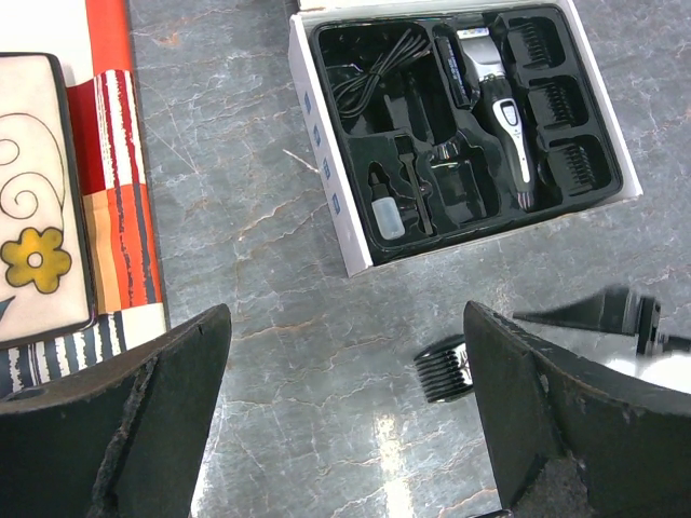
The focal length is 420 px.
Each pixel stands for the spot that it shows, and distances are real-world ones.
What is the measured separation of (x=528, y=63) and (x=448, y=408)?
323 mm

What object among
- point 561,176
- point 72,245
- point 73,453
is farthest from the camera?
point 561,176

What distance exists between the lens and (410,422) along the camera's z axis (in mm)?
355

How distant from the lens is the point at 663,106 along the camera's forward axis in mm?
487

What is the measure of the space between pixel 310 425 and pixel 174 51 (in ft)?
1.093

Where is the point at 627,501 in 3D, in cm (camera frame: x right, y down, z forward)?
(4.3, 3.8, 6.6)

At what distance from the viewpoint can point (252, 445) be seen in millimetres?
323

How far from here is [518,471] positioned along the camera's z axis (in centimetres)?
10.1

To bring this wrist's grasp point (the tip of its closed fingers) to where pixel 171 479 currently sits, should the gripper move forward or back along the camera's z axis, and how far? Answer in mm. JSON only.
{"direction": "back", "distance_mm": 50}

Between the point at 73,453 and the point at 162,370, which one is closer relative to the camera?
the point at 73,453

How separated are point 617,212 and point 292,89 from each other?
357mm

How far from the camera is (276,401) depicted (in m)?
0.333

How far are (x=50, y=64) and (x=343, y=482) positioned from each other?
0.391 meters

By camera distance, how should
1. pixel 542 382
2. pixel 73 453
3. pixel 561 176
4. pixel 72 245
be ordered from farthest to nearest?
pixel 561 176
pixel 72 245
pixel 542 382
pixel 73 453

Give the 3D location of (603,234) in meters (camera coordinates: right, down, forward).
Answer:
(0.261, -0.027, 0.436)

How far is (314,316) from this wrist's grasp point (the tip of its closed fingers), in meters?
0.205

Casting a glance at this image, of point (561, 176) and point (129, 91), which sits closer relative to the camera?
point (129, 91)

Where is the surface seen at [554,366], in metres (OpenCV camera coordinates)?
(0.042, 0.022, 0.088)

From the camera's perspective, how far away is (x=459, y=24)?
38.1cm

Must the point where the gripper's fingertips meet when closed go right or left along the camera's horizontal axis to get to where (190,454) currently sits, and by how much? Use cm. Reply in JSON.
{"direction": "left", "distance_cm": 4.1}

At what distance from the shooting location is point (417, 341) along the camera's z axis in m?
0.368

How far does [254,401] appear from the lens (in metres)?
0.329

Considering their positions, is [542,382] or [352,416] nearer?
[542,382]

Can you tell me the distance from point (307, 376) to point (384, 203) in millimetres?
151

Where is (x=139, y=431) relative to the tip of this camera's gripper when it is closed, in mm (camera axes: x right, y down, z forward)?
(-41, 16, -64)

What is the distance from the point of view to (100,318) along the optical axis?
0.305 metres

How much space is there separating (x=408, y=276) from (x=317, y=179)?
0.117 m
